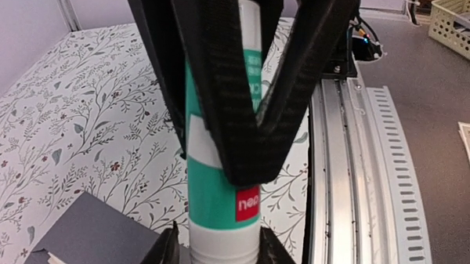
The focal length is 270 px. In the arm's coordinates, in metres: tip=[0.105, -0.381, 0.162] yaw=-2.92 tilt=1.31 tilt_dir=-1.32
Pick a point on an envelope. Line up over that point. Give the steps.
Envelope: pixel (96, 240)
Where the gripper would land: (217, 238)
Offset right in the picture: about -0.150 m
Offset up in the picture: about 0.050 m
Picture right, in the arm's axes = (cos(yaw), sin(yaw)) = (cos(-2.92), sin(-2.92)) = (-0.976, -0.220)
Picture up, in the arm's axes = (-sin(yaw), cos(yaw)) = (0.220, -0.976)
Move = offset right * picture right + offset up * picture up = -0.150 * (-0.976, -0.220) + 0.050 * (0.220, -0.976) = (0.157, -0.016) m
New position = tip + move = (0.105, -0.381) + (0.157, -0.016) = (0.262, -0.397) m
Length of the move = sqrt(0.157^2 + (-0.016)^2) = 0.158 m
Lined up before the move (within 0.02 m)? 0.158 >= 0.02, so no
